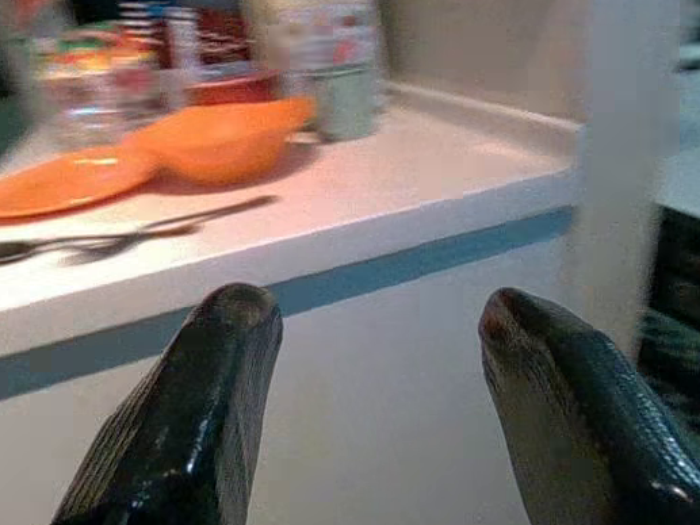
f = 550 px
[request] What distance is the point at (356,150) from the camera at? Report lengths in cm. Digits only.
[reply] 61.6
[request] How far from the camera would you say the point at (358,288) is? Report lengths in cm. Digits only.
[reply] 46.8
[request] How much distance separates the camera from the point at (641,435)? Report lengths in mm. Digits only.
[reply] 61
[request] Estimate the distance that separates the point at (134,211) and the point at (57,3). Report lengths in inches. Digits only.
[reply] 20.9
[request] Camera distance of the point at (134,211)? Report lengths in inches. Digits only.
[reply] 20.3
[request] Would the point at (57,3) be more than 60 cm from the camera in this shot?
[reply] yes
